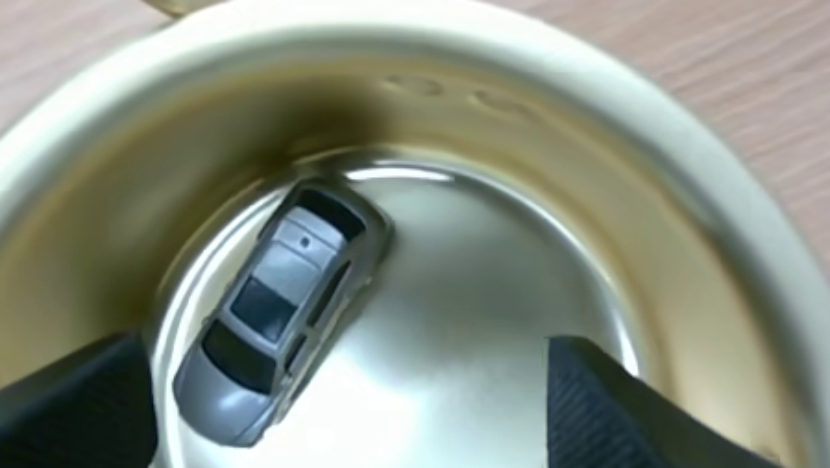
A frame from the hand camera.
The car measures 3 centimeters across.
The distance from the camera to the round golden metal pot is 17 centimeters.
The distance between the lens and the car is 17 centimeters.
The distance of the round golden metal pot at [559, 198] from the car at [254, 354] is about 8 centimeters.
